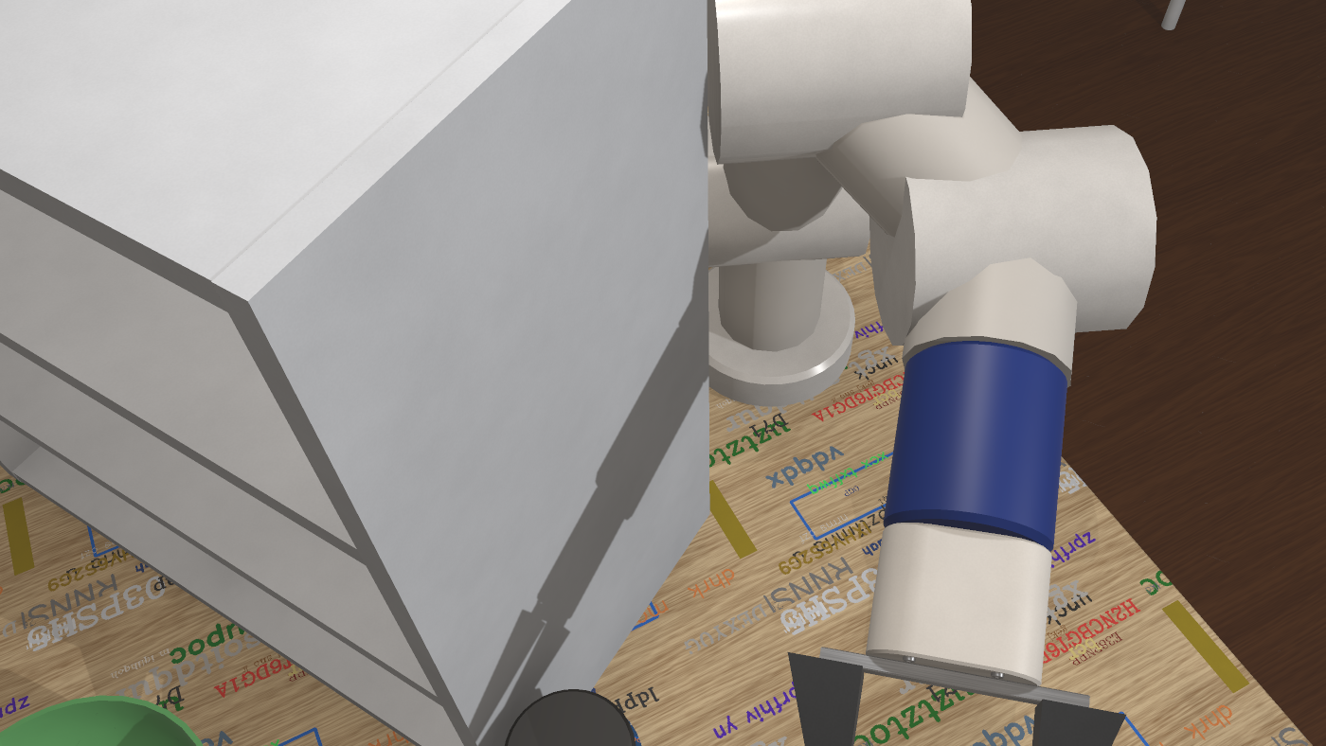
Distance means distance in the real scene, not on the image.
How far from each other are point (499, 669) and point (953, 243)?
0.960 feet

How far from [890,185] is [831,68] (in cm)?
6.2

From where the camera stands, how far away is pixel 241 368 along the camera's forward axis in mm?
461

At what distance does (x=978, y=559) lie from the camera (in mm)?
450

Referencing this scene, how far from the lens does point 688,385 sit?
61.2cm

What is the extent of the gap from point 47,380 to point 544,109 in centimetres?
43.5

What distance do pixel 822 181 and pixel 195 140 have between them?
1.137ft

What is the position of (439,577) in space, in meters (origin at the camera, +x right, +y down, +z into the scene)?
(-0.089, 0.081, 0.444)

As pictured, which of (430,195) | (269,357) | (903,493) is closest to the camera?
(269,357)

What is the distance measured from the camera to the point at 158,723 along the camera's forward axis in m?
0.64

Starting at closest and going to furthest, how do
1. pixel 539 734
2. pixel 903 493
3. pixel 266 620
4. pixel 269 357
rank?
pixel 269 357, pixel 903 493, pixel 539 734, pixel 266 620

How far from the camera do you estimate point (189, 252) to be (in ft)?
0.97

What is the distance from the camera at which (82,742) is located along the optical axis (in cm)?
65.3

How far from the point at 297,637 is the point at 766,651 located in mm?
297

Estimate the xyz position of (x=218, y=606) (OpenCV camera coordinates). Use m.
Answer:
(-0.288, 0.151, 0.723)

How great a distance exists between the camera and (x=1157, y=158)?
84.05 inches

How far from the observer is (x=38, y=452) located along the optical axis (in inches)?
31.50

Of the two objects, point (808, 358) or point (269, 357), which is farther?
point (808, 358)

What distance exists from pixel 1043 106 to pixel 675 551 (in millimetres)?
1803

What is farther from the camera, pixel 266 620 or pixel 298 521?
pixel 266 620

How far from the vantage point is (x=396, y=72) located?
338mm

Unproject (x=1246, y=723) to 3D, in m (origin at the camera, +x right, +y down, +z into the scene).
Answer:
(0.348, 0.209, 0.667)
